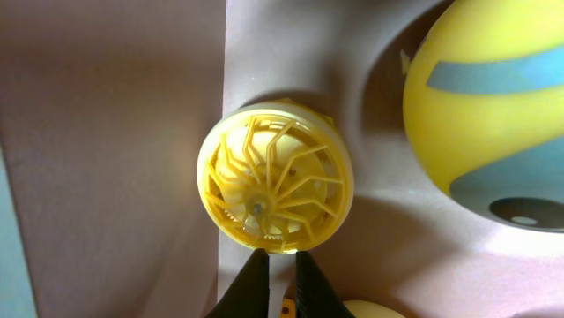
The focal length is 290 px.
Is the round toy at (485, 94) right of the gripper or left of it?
right
